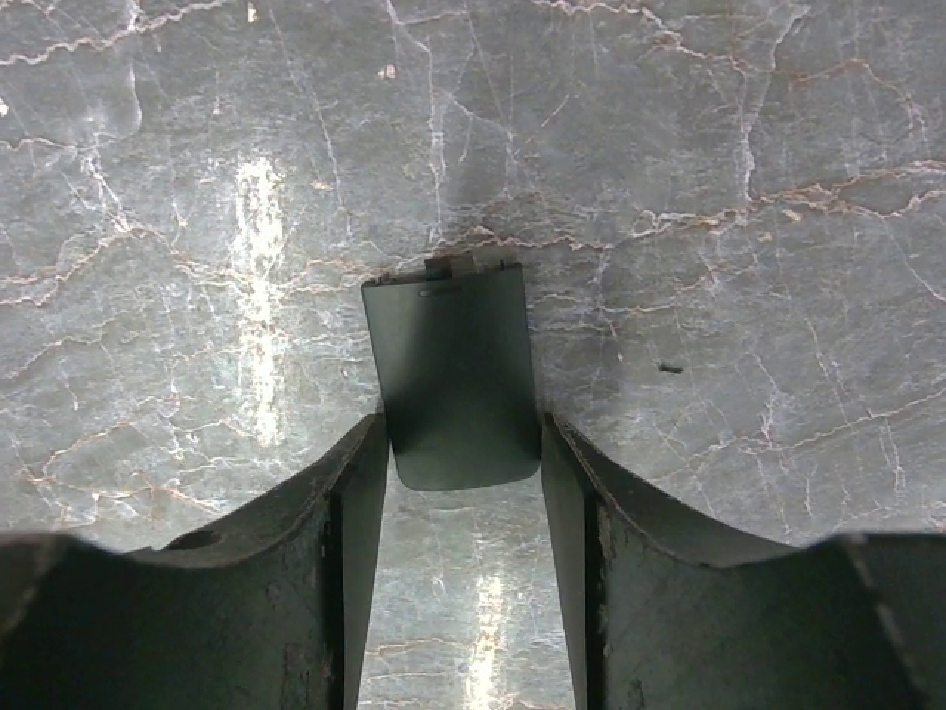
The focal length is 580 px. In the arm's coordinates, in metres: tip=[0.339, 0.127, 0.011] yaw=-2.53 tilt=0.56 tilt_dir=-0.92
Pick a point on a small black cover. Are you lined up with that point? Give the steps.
Small black cover: at (448, 370)
Spot straight below the gripper: (461, 426)
Gap right in the picture ~ -0.003 m
Gap up in the picture ~ 0.017 m
Picture right, in the arm's axes = (cos(yaw), sin(yaw)) = (cos(-2.53), sin(-2.53)) = (-0.819, -0.574)
Picture up, in the arm's axes = (-sin(yaw), cos(yaw)) = (0.574, -0.819)
Move = gap right * picture right + gap up * picture up = -0.003 * (-0.819, -0.574) + 0.017 * (0.574, -0.819) = (0.012, -0.012) m
New position = tip + move = (0.339, 0.127) + (0.012, -0.012) = (0.351, 0.115) m
Length of the move = sqrt(0.012**2 + (-0.012)**2) = 0.017 m
Lined up (within 0.02 m)? 0.017 < 0.02, so yes
